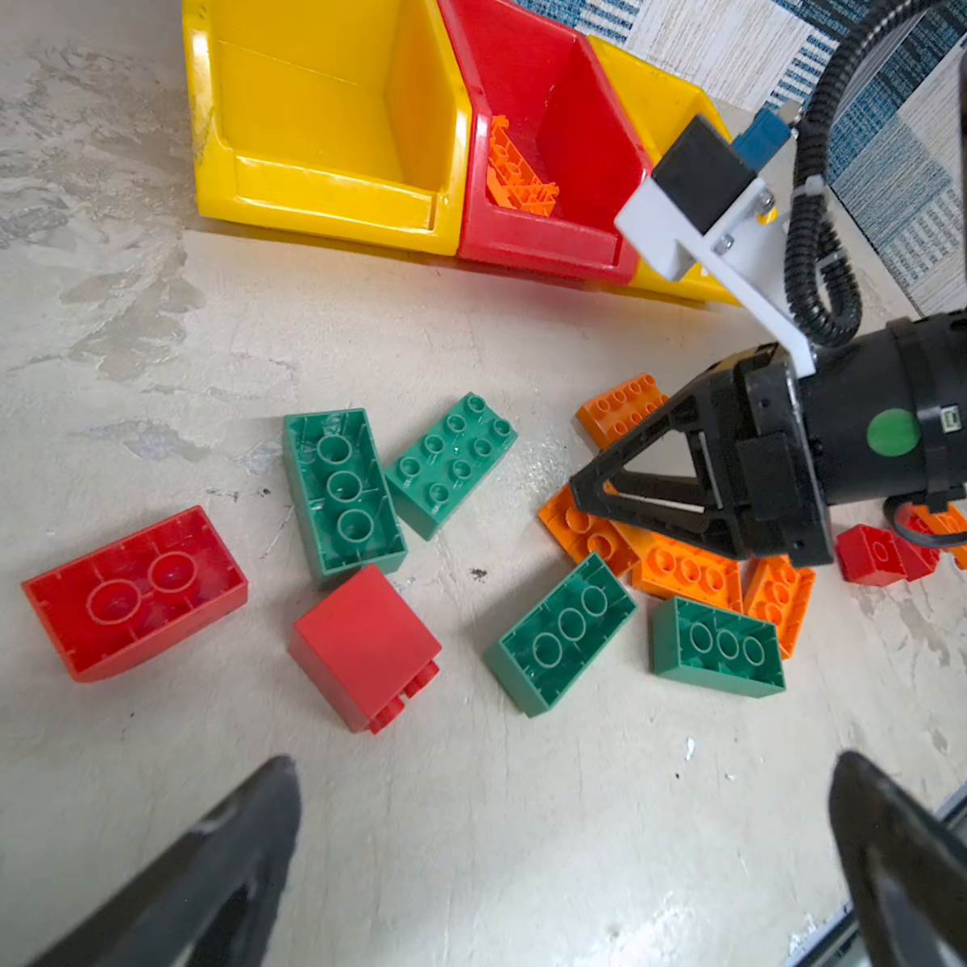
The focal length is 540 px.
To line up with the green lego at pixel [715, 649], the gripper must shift right.
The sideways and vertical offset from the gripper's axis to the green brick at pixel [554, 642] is 0.2 cm left and 7.2 cm down.
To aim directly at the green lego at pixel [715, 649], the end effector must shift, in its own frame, down.
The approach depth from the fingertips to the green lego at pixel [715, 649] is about 13.3 cm.
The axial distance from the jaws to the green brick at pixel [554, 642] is 10.7 cm.
